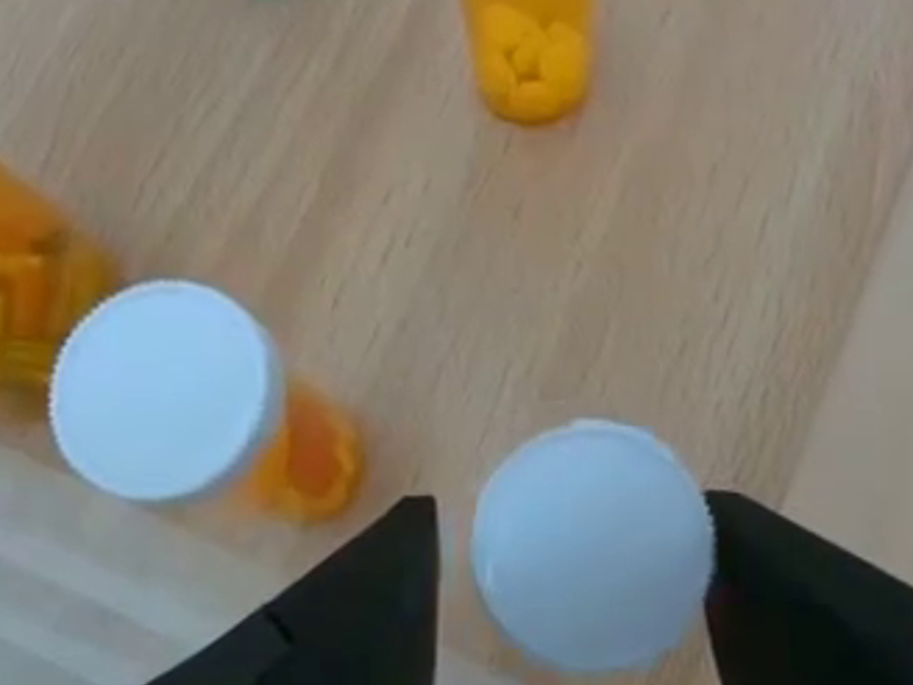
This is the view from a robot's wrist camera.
open gripper how much for the white-capped bottle?
A) 0.105 metres
B) 0.039 metres
C) 0.024 metres
D) 0.064 metres
C
How far is the white-capped bottle from me, looking through this camera?
A) 0.088 metres
B) 0.051 metres
A
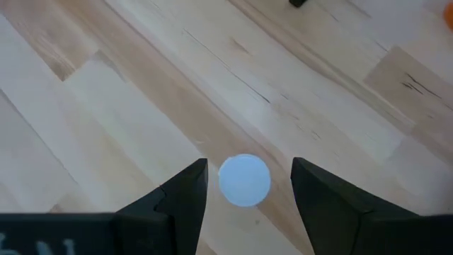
How far is the white-capped bottle from me, looking through this camera?
A) 0.032 metres
B) 0.213 metres
C) 0.061 metres
D) 0.114 metres
D
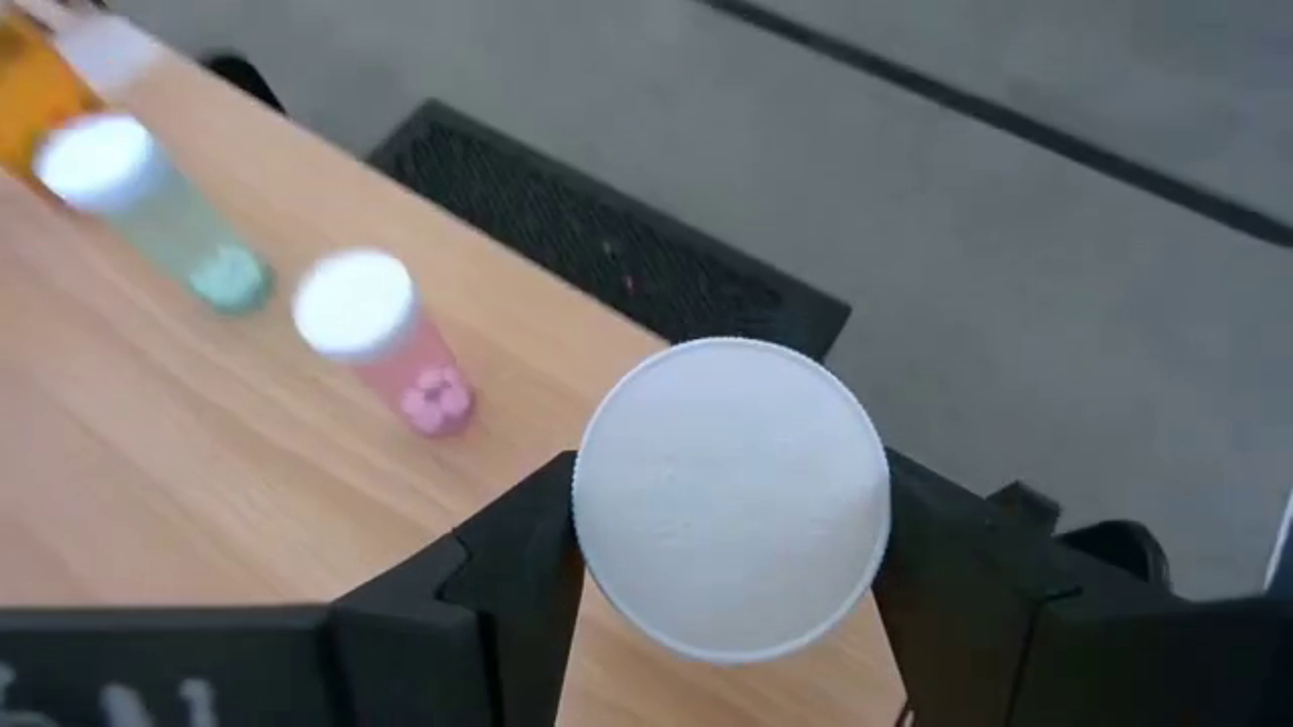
How far is the white cap from me, looking through this camera?
A) 0.089 metres
B) 0.056 metres
A
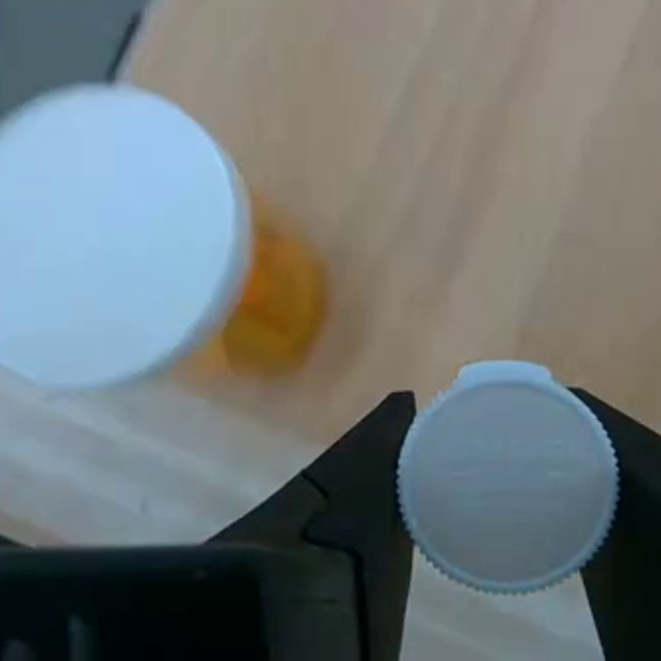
How far is the orange medicine bottle from me, looking through this camera?
A) 0.075 metres
B) 0.048 metres
A
